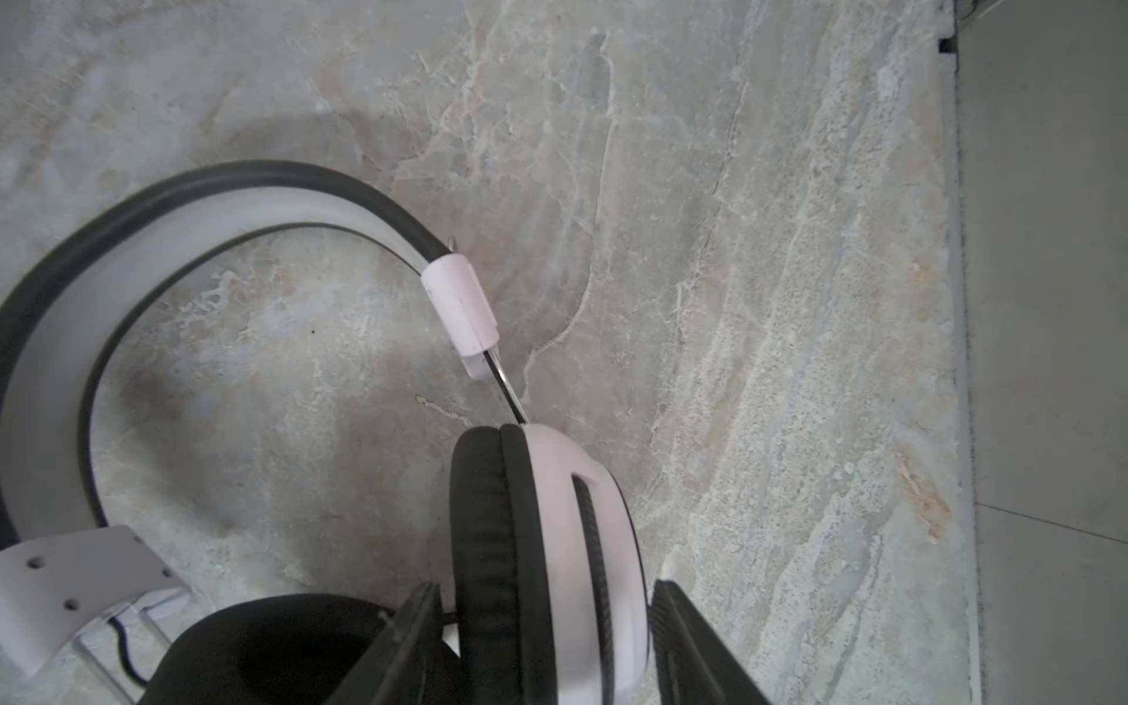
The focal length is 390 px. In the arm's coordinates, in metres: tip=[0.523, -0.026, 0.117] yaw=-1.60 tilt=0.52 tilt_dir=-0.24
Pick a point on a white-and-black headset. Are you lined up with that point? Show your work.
White-and-black headset: at (550, 588)
Spot straight below the gripper: (538, 607)
Error right in the picture ≈ 0.003 m
Error up in the picture ≈ 0.004 m
Picture right, in the arm's axes = (cos(yaw), sin(yaw)) = (cos(-1.60), sin(-1.60)) = (-0.029, -1.000)
Picture up, in the arm's axes = (-sin(yaw), cos(yaw)) = (1.000, -0.029)
Move = error right · picture right + error up · picture up = 0.003 · (-0.029, -1.000) + 0.004 · (1.000, -0.029) = (0.004, -0.003) m
New position = tip + move = (0.523, -0.026) + (0.004, -0.003) = (0.527, -0.029) m
Length of the move = √(0.004² + (-0.003)²) = 0.005 m
Lined up (within 0.02 m)? 0.005 < 0.02, so yes
